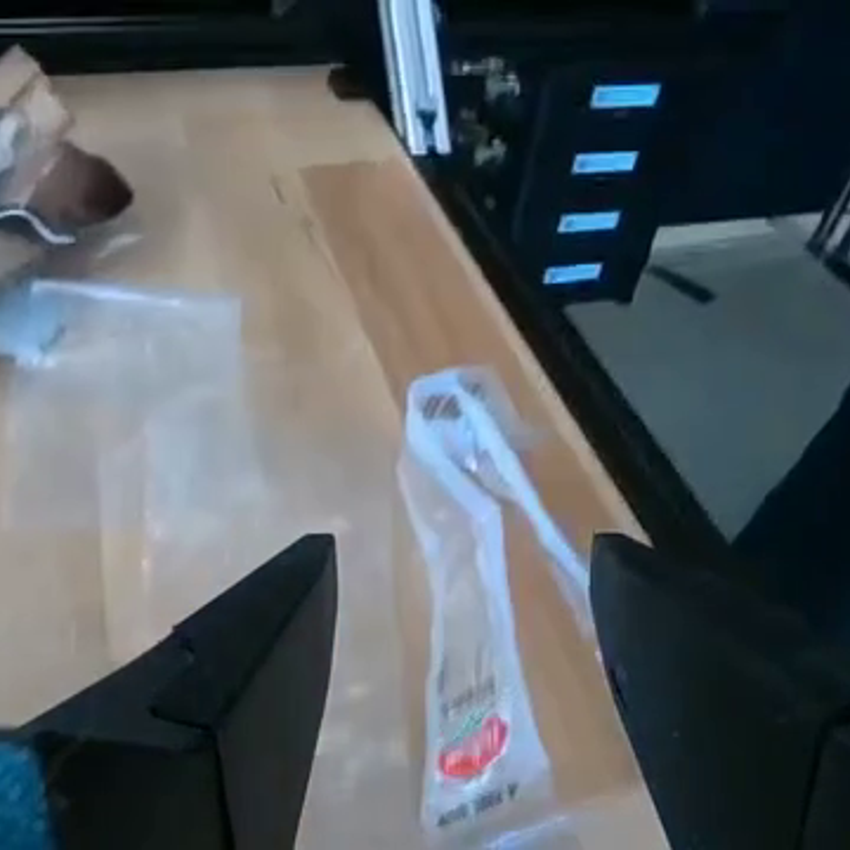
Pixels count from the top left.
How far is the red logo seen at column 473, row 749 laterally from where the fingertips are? That's 0.6 cm to the right.
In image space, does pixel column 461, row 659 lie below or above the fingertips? In the image, pixel column 461, row 659 is below the fingertips.
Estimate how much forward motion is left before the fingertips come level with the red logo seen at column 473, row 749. Roughly 2.3 cm.
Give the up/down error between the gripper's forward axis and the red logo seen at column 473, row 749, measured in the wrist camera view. Jog 5.5 cm down.
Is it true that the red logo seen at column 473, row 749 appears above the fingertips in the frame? No.
